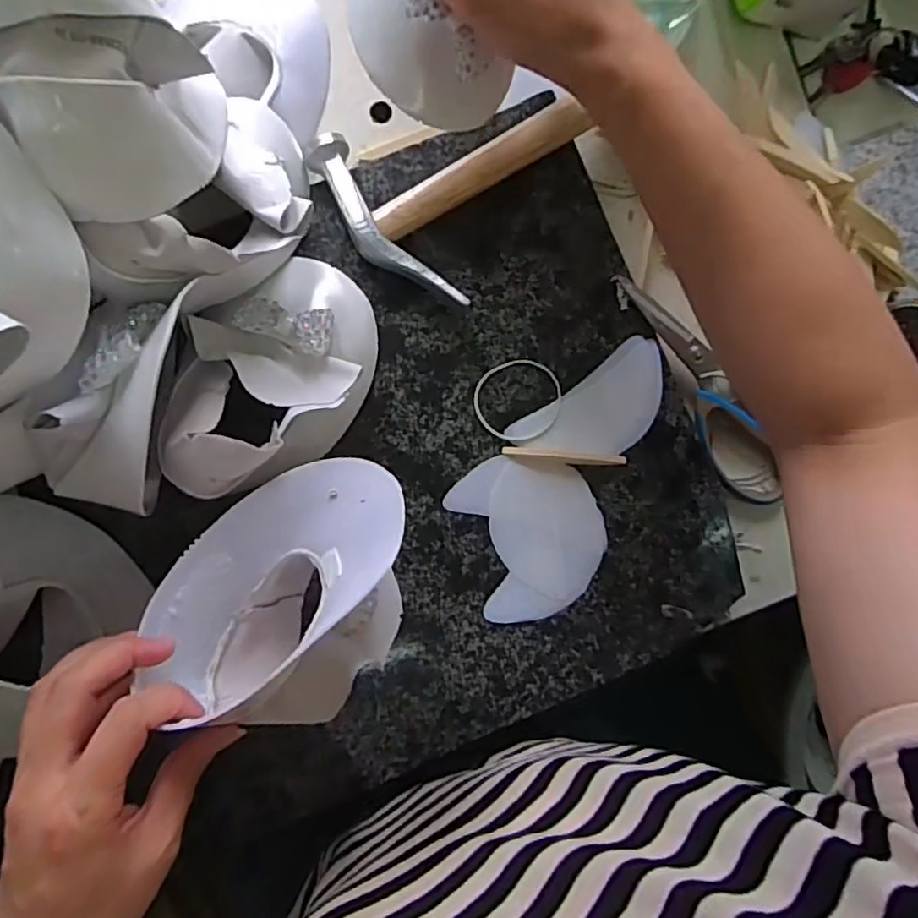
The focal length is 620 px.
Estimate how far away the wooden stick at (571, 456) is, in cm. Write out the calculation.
Edges: (501, 452), (626, 462)
True size: about 8.4 cm
Apparent size = sqrt((626 - 501)^2 + (462 - 452)^2) = 125 px
Depth = focal length * true size / apparent size = 620 * 8.4 / 125 = 41.7 cm
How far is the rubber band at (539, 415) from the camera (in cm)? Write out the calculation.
Edges: (471, 399), (562, 399)
True size: about 6.0 cm
Apparent size = 562 - 471 = 91 px
Depth = focal length * true size / apparent size = 620 * 6.0 / 91 = 40.9 cm
